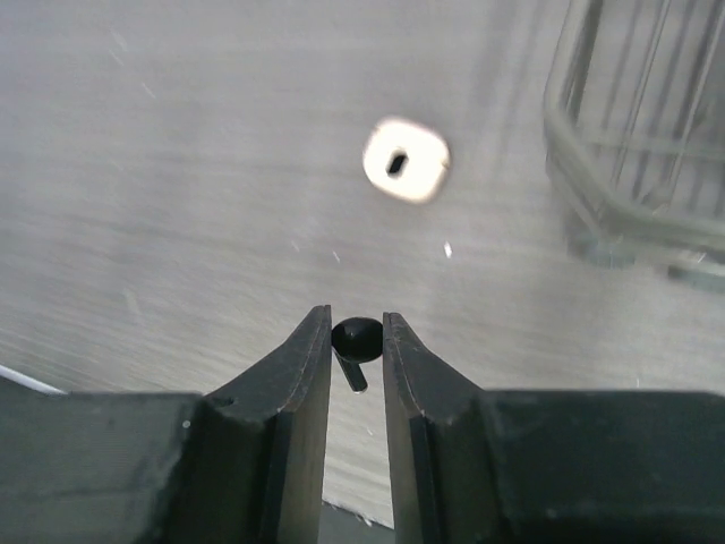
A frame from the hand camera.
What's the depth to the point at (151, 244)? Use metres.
0.387 metres.

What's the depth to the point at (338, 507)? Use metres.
0.312 metres.

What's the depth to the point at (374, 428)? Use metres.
0.306 metres.

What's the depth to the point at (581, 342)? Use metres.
0.264 metres.

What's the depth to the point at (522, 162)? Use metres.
0.281 metres.

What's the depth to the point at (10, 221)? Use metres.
0.456 metres.

